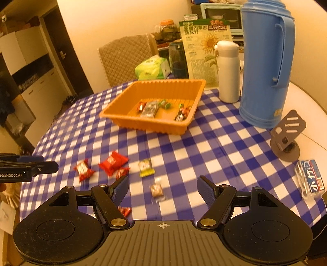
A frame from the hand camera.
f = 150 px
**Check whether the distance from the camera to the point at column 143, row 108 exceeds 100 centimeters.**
no

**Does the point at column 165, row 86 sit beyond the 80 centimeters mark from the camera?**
no

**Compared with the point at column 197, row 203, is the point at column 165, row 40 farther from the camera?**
yes

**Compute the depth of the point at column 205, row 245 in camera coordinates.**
around 4.4 centimeters

